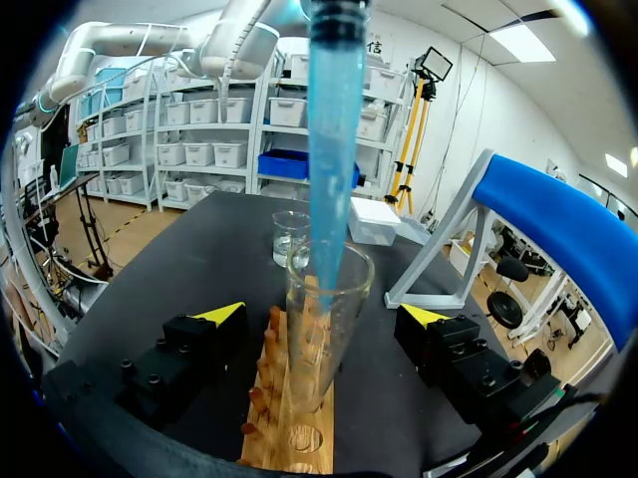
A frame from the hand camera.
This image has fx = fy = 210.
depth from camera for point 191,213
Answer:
Roughly 0.47 metres
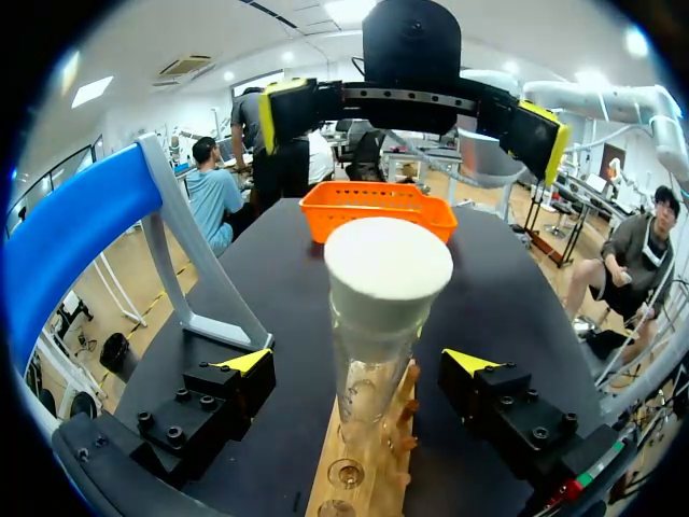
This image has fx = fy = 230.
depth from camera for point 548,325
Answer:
Roughly 0.26 metres
